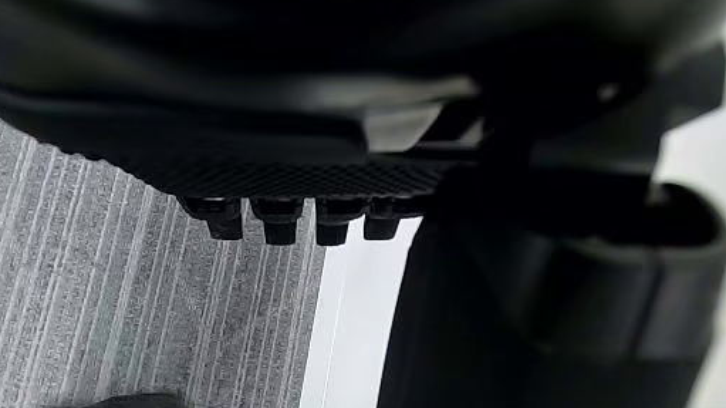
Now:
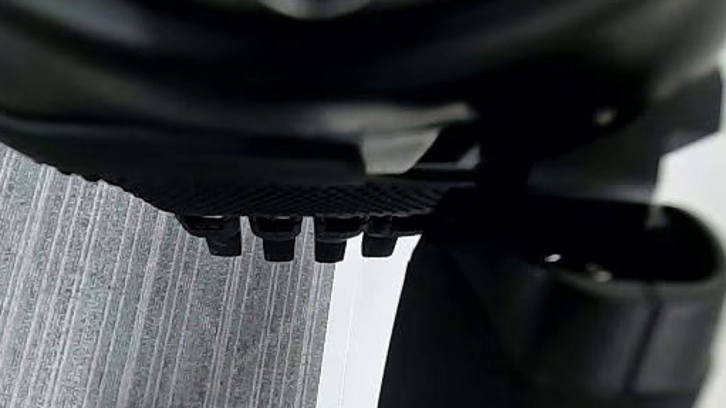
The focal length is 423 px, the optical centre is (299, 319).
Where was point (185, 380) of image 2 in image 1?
[169, 361]
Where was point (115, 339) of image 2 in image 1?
[98, 316]
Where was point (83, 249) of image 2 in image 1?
[66, 223]
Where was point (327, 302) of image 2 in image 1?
[316, 286]
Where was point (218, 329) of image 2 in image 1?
[204, 310]
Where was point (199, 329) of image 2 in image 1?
[185, 309]
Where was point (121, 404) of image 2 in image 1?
[102, 383]
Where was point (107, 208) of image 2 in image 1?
[92, 181]
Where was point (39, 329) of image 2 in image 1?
[18, 303]
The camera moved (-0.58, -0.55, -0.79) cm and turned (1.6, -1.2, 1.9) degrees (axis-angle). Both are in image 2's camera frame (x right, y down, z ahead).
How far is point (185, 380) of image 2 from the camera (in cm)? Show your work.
Same point in image 1: (169, 361)
Lens distortion: small
Corrected for the turn = (169, 361) rotated by (-1.6, 1.2, -1.9) degrees = (180, 377)
Disparity in x = 180 - 185 = -5 px, too small to triangulate
Estimated depth: about 60.2 cm
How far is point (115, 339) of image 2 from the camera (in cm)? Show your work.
Same point in image 1: (98, 316)
Lens distortion: small
Corrected for the turn = (98, 316) rotated by (-1.6, 1.2, -1.9) degrees = (109, 334)
Disparity in x = 109 - 115 = -6 px, too small to triangulate
Estimated depth: about 58.3 cm
